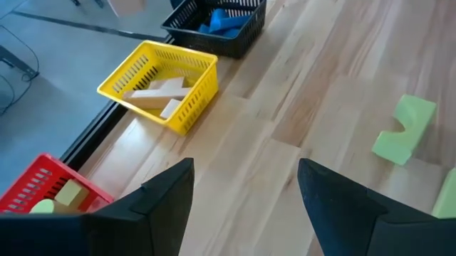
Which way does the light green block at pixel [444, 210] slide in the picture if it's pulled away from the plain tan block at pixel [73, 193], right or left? Right.
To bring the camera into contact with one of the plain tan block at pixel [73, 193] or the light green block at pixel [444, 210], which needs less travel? The light green block.
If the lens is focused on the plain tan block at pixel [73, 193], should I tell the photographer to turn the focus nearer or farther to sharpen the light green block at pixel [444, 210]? Nearer.
